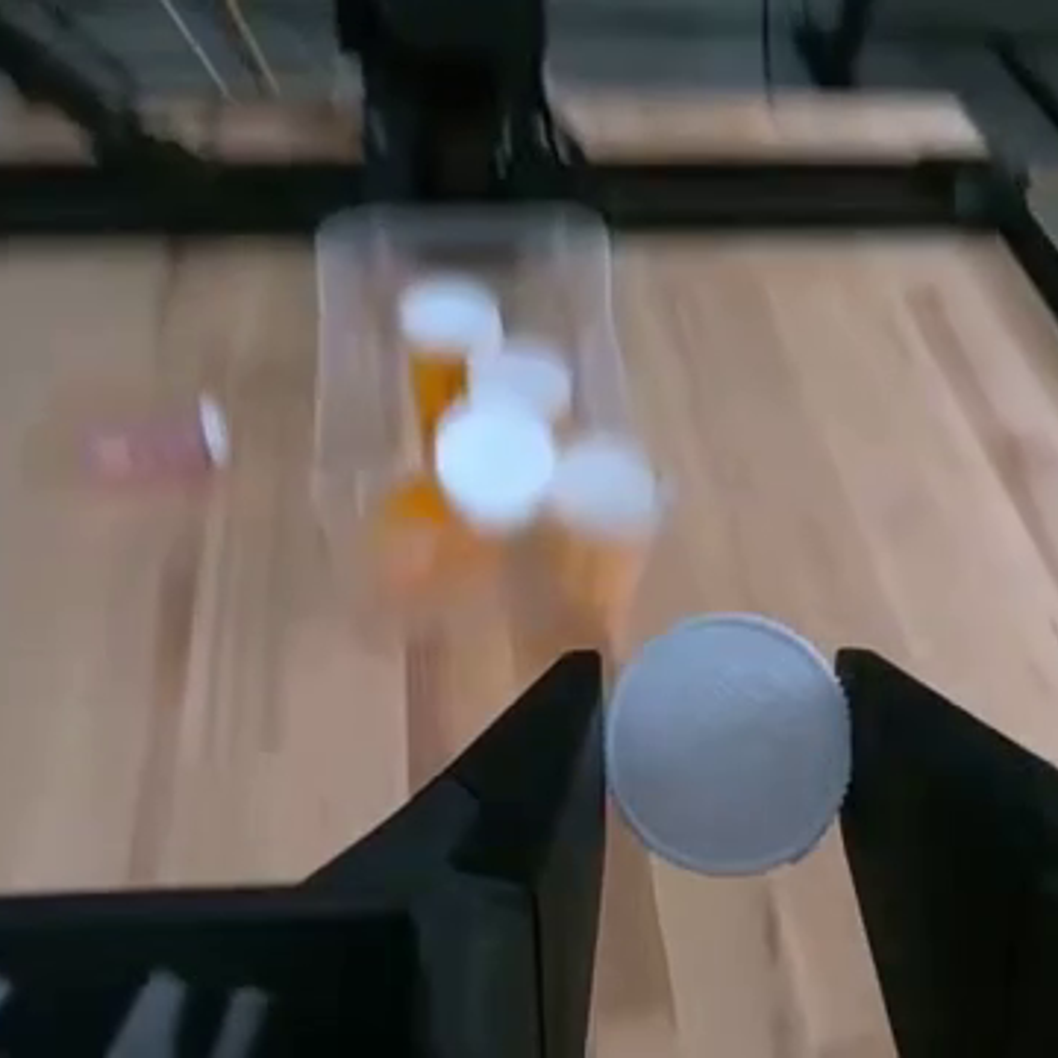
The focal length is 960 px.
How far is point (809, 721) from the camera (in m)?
0.094
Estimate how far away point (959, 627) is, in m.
0.446
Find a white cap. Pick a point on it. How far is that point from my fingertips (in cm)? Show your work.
Where the fingertips would meet: at (732, 689), depth ≈ 10.9 cm
White cap: at (727, 709), depth ≈ 9.4 cm
Forward = object depth - fingertip depth = 9.4 - 10.9 = -1.5 cm
Right of the fingertips ≈ -0.2 cm
Down from the fingertips ≈ -0.1 cm
Distance = √(forward² + right² + down²) = √((-1.5)² + (-0.2)² + (-0.1)²) = 1.5 cm
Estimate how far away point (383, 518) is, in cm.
35.3
